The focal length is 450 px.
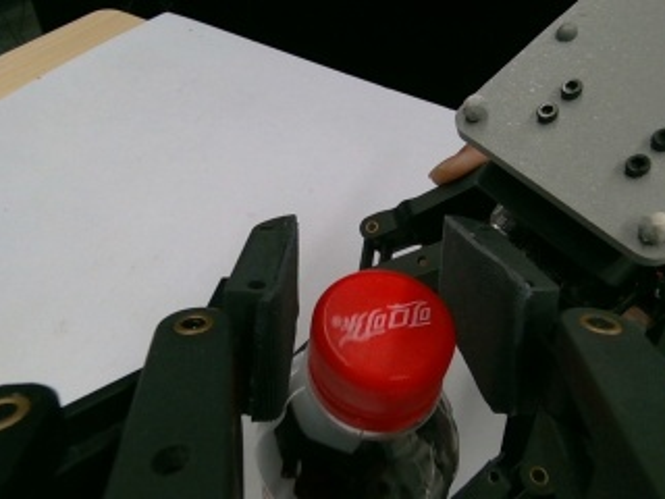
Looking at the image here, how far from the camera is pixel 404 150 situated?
1.460 ft

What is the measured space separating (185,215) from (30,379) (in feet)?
0.501

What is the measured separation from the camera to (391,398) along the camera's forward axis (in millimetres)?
86

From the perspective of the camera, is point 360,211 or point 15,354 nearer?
point 15,354

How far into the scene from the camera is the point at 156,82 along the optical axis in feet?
1.524

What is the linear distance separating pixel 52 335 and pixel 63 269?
52 mm

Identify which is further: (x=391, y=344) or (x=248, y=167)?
(x=248, y=167)

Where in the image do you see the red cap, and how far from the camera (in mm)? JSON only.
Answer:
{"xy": [377, 346], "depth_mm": 90}

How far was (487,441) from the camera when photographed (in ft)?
0.910

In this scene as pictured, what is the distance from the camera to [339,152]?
1.414 feet

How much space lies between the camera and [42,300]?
300mm

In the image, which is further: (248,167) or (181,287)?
(248,167)

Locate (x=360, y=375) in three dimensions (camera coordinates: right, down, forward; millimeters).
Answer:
(5, 24, 86)

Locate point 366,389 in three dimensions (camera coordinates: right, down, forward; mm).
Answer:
(7, 27, 85)

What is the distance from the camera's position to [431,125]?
478 mm

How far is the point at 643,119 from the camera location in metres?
0.100

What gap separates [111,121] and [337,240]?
24.3 cm

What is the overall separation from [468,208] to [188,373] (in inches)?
5.11
